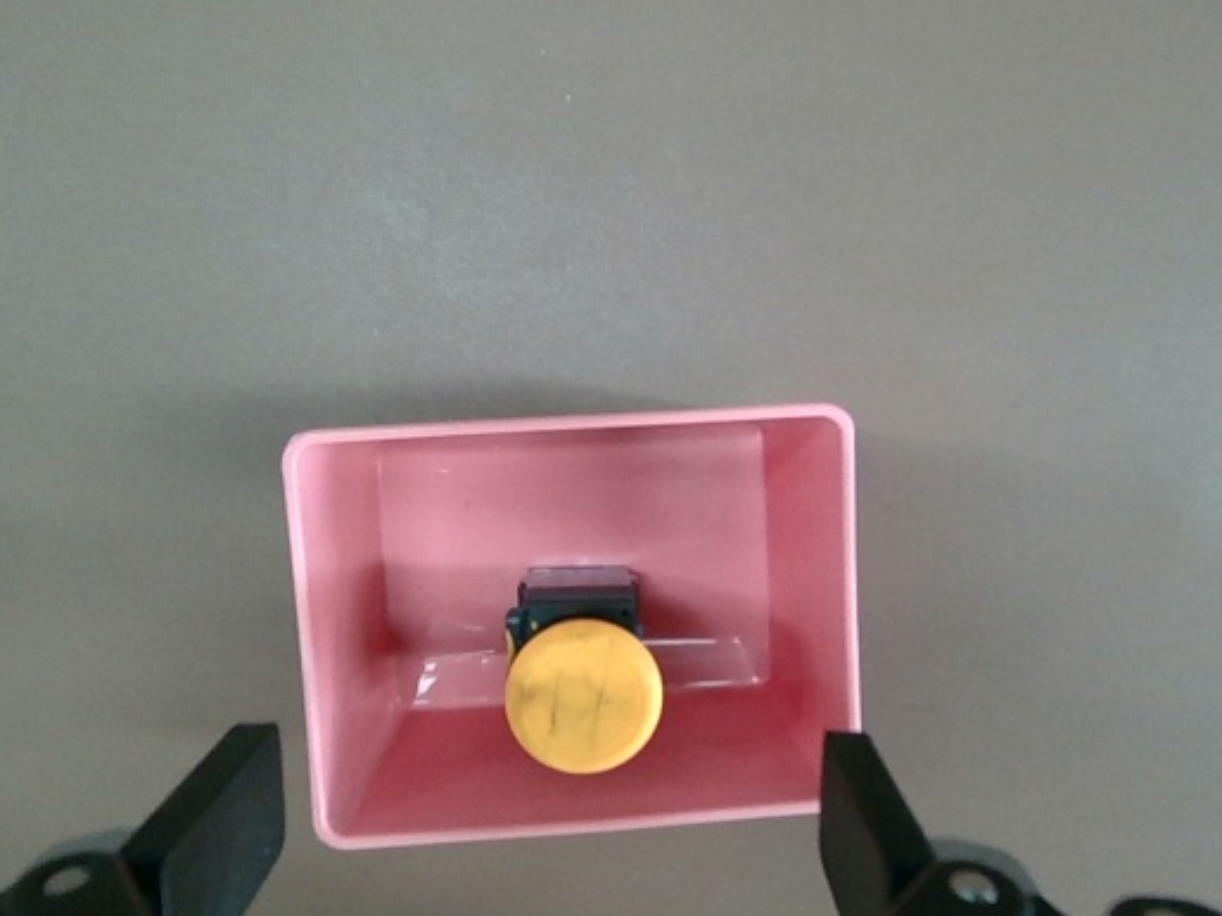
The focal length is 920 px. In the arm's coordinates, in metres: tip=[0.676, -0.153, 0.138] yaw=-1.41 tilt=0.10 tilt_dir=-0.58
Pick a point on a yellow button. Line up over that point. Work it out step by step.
Yellow button: pixel (584, 682)
Spot straight below the gripper: (558, 655)
Error right in the picture ≈ 0.006 m
Error up in the picture ≈ -0.006 m
Picture right, in the arm's axes = (cos(yaw), sin(yaw)) = (cos(-1.41), sin(-1.41)) = (0.160, -0.987)
Picture up, in the arm's axes = (-sin(yaw), cos(yaw)) = (0.987, 0.160)
Move = error right · picture right + error up · picture up = 0.006 · (0.160, -0.987) + (-0.006) · (0.987, 0.160) = (-0.005, -0.007) m
Target = tip + move = (0.676, -0.153) + (-0.005, -0.007) = (0.671, -0.160) m
Length of the move = √((-0.005)² + (-0.007)²) = 0.009 m
Lined up before moving (within 0.02 m)? 0.009 < 0.02, so yes
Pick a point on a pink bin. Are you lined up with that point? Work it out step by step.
Pink bin: pixel (416, 523)
Spot straight below the gripper: (558, 655)
Error right in the picture ≈ -0.045 m
Error up in the picture ≈ 0.021 m
Picture right, in the arm's axes = (cos(yaw), sin(yaw)) = (cos(-1.41), sin(-1.41)) = (0.160, -0.987)
Picture up, in the arm's axes = (-sin(yaw), cos(yaw)) = (0.987, 0.160)
Move = error right · picture right + error up · picture up = -0.045 · (0.160, -0.987) + 0.021 · (0.987, 0.160) = (0.014, 0.048) m
Target = tip + move = (0.676, -0.153) + (0.014, 0.048) = (0.690, -0.105) m
Length of the move = √(0.014² + 0.048²) = 0.050 m
Lined up (within 0.02 m)? 0.050 ≥ 0.02, so no
